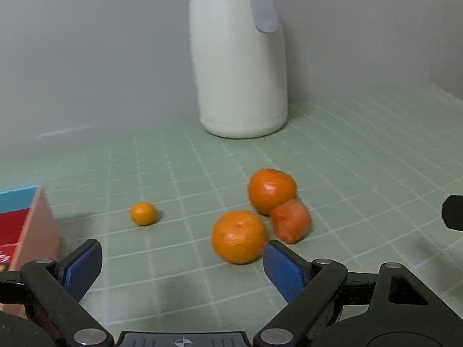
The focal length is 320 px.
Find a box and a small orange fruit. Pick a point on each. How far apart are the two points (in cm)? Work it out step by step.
Box: at (10, 228), depth ≈ 26.8 cm
Small orange fruit: at (239, 232), depth ≈ 21.5 cm
Gap across the image ≈ 20.5 cm
Depth gap = 26.8 − 21.5 = 5.3 cm
Straight-line distance = √(gap across the image² + depth gap²) = √(20.5² + 5.3²) = 21.2 cm
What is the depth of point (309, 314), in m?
0.068
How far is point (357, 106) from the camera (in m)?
0.471
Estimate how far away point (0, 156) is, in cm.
50.4
